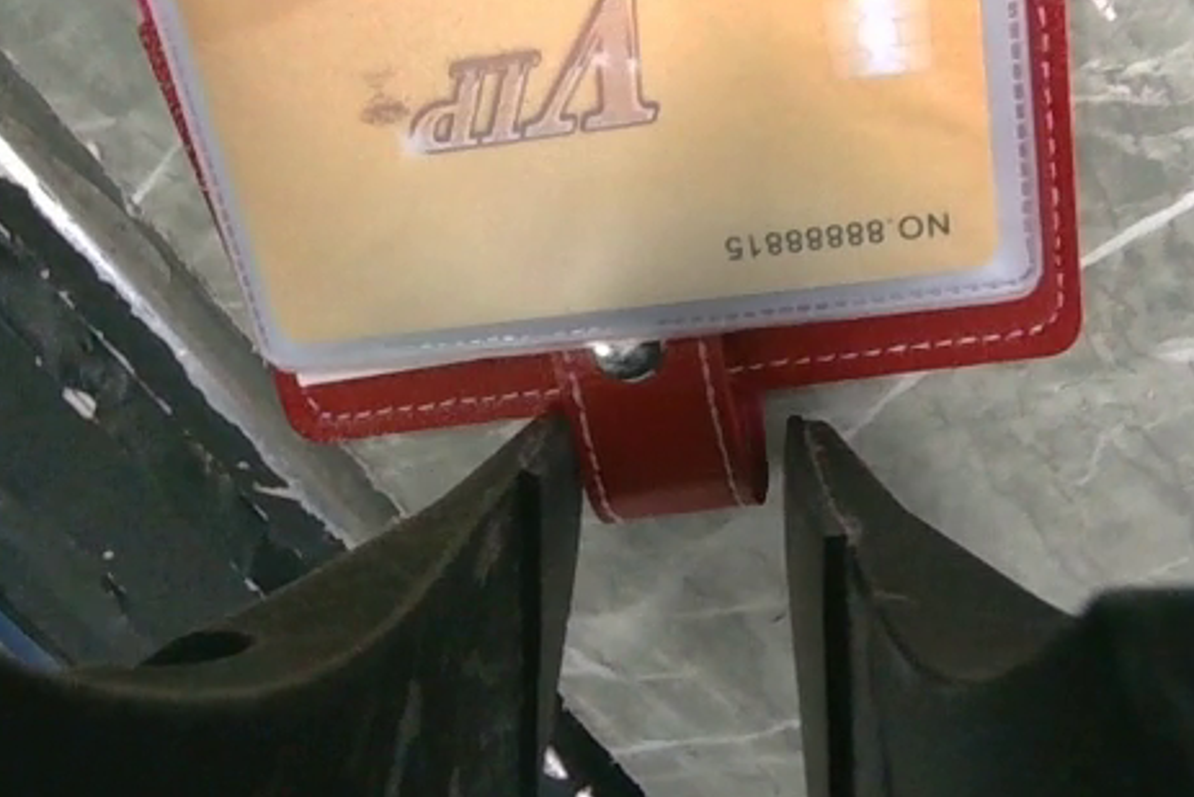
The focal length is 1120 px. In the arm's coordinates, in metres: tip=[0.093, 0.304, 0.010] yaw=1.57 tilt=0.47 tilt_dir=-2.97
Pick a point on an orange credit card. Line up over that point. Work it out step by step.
Orange credit card: pixel (578, 29)
Spot straight below the gripper: (681, 442)
Error right in the picture ≈ -0.008 m
Error up in the picture ≈ 0.056 m
Picture right, in the arm's axes = (cos(yaw), sin(yaw)) = (cos(1.57), sin(1.57)) = (0.001, 1.000)
Picture up, in the arm's axes = (-sin(yaw), cos(yaw)) = (-1.000, 0.001)
Move = error right * picture right + error up * picture up = -0.008 * (0.001, 1.000) + 0.056 * (-1.000, 0.001) = (-0.056, -0.008) m
Target = tip + move = (0.093, 0.304) + (-0.056, -0.008) = (0.037, 0.296) m
Distance to move = sqrt((-0.056)^2 + (-0.008)^2) = 0.057 m
Lined up to begin with (within 0.02 m)? 0.057 >= 0.02, so no
